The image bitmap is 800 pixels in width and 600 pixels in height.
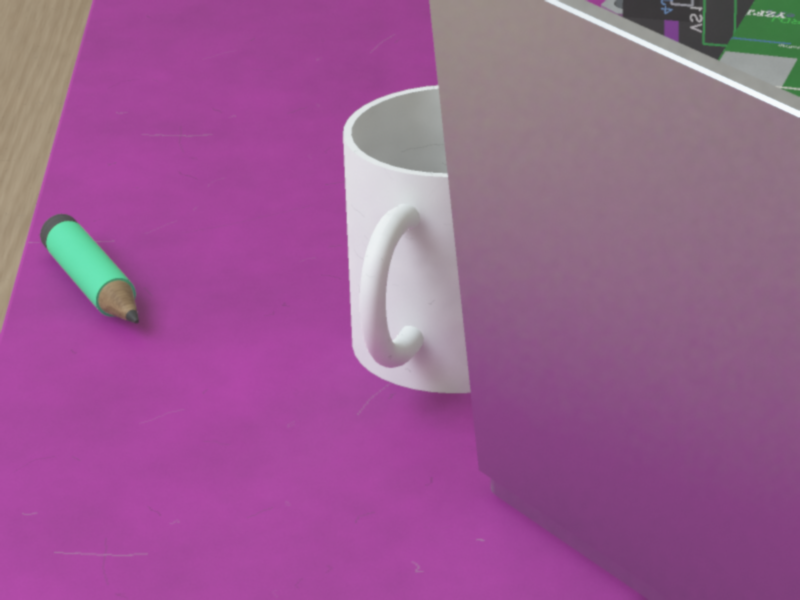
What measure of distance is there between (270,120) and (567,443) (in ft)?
1.322

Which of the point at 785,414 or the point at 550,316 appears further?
the point at 550,316

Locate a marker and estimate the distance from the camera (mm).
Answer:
[89, 267], 1136 mm

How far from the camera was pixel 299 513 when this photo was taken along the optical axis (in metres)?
0.994

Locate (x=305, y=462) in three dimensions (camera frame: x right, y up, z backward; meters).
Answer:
(-0.035, -0.061, -1.025)

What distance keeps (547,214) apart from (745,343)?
95 millimetres

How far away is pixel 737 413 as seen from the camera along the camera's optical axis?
33.35 inches

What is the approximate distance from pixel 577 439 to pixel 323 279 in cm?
24.7

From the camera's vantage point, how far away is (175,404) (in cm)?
106.6

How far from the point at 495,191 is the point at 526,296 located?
0.038 meters

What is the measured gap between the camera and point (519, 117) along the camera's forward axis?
2.906 ft

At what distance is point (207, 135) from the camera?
1.288 metres

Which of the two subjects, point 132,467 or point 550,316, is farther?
point 132,467

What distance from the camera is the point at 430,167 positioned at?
1.112 metres

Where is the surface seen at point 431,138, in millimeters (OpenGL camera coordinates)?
(13, 65, -1106)

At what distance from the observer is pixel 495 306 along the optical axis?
0.945 metres

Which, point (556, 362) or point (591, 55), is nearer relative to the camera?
point (591, 55)

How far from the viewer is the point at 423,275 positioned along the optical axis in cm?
104.6
